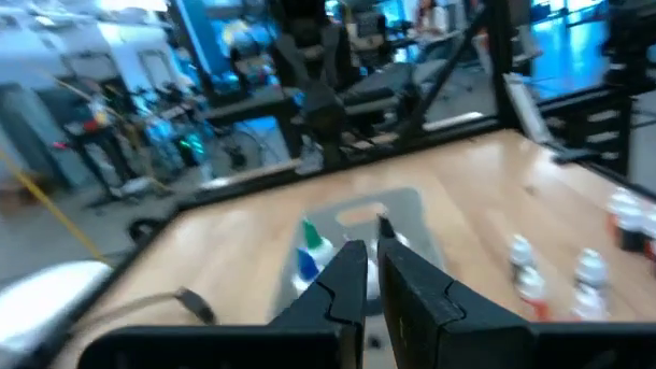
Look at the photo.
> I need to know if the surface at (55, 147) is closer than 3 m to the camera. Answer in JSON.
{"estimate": false}
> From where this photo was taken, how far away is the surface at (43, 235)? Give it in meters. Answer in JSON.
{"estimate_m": 3.62}
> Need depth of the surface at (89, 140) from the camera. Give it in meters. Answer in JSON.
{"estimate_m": 3.68}
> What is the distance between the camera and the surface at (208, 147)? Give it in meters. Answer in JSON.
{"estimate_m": 4.42}
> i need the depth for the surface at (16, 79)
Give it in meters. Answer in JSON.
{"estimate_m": 4.00}
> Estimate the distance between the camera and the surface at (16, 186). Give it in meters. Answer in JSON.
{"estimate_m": 4.49}
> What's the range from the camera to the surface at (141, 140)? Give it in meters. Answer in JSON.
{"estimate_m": 3.96}
